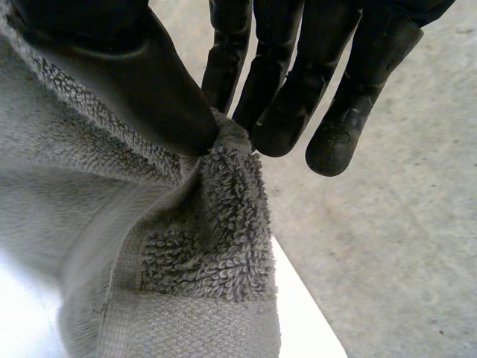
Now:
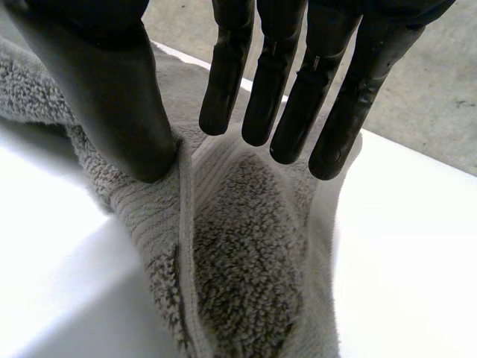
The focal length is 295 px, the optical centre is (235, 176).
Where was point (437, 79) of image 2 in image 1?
[326, 219]
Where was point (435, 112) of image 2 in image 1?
[316, 241]
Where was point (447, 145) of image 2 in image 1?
[315, 267]
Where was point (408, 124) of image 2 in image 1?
[298, 239]
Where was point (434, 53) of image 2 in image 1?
[330, 201]
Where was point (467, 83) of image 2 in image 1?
[341, 232]
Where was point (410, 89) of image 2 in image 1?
[308, 216]
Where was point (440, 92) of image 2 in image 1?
[324, 229]
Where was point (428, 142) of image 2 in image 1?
[305, 257]
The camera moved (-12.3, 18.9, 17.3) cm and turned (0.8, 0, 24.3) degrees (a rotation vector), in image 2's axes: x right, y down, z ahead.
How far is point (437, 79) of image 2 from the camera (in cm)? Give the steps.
Match in image 1: (326, 219)
Lens distortion: small
With the camera's turn undone = (326, 219) rotated by (-0.8, 0, -24.3) degrees = (337, 182)
Parallax in y = 182 - 79 = 103 px
Pixels from centre = 182 - 176 = 6 px
Depth = (focal length × move down - pixels from centre × move ahead) / parallax = (295 × 18.9 - 6 × 17.3) / 103 = (5575.5 - 103.8) / 103 = 5471.7 / 103 = 53.1 cm
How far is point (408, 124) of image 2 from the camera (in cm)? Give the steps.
Match in image 1: (298, 239)
Lens distortion: small
With the camera's turn undone = (298, 239) rotated by (-0.8, 0, -24.3) degrees = (319, 212)
Parallax in x = 319 - 408 = -89 px
Pixels from centre = 319 - 235 = 84 px
Depth = (focal length × move right - pixels from centre × move ahead) / parallax = (295 × (-12.3) - 84 × 17.3) / (-89) = (-3628.5 - 1453.2) / (-89) = -5081.7 / (-89) = 57.1 cm
